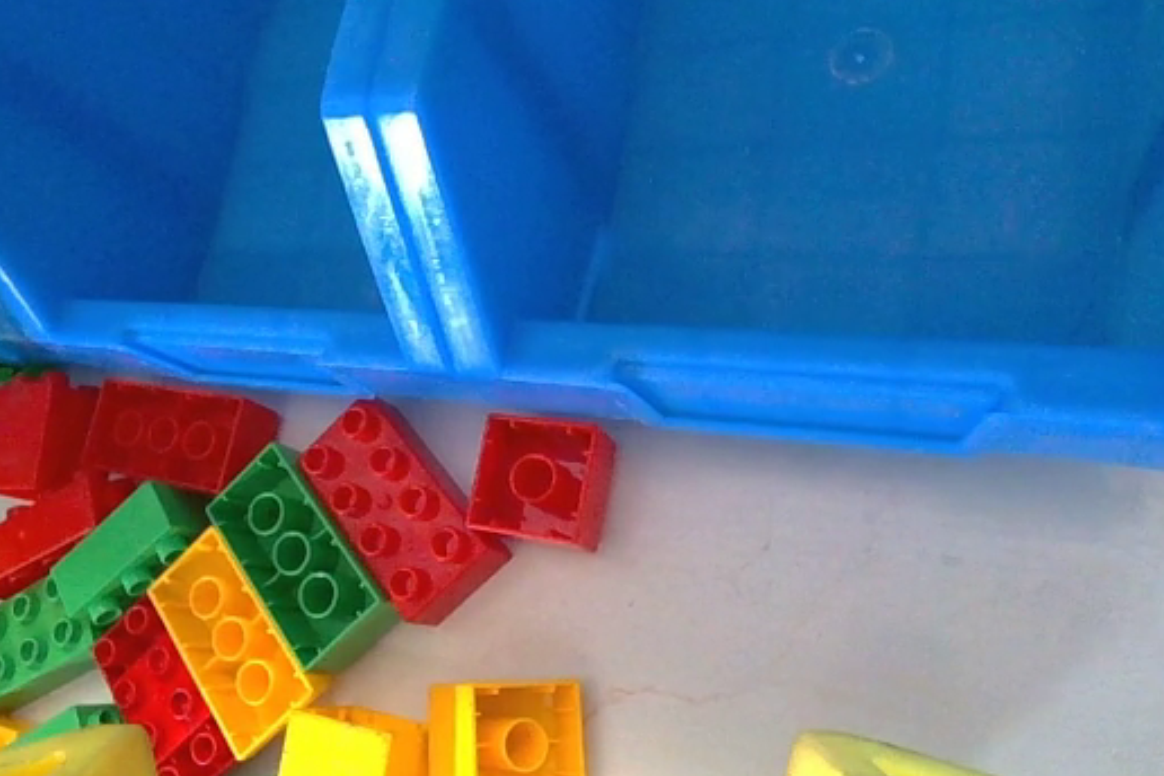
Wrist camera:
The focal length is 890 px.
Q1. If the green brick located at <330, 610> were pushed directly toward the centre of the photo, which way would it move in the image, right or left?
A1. right

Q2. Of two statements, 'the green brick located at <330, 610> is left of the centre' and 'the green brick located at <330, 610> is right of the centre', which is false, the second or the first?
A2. the second

